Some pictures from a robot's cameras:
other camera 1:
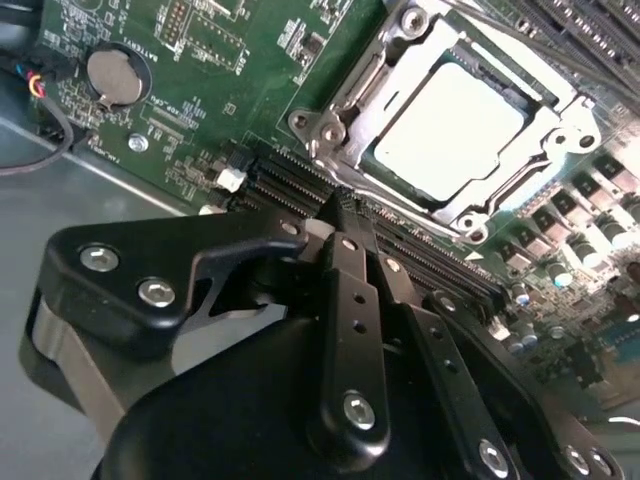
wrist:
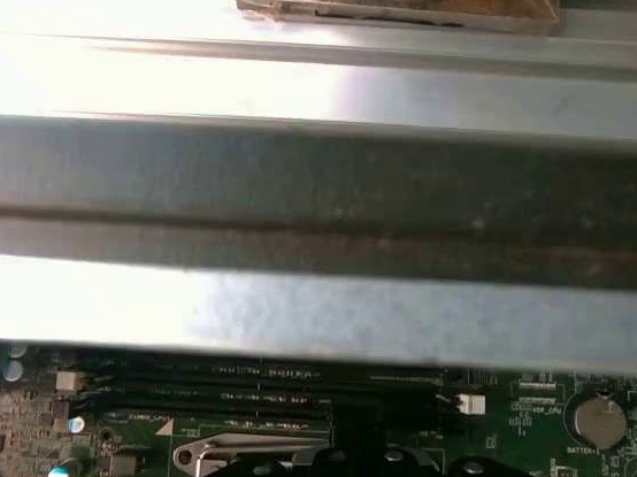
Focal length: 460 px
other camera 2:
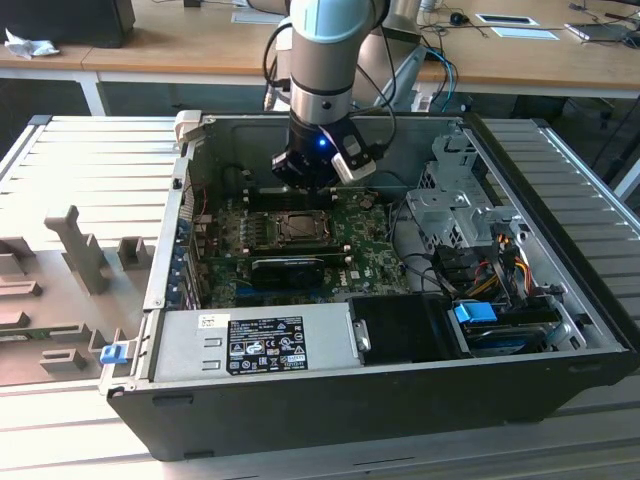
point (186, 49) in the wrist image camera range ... 23.1 cm
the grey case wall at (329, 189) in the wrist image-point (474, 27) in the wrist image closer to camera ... the grey case wall at (329, 189) in the wrist image
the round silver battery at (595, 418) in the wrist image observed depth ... 17.1 cm
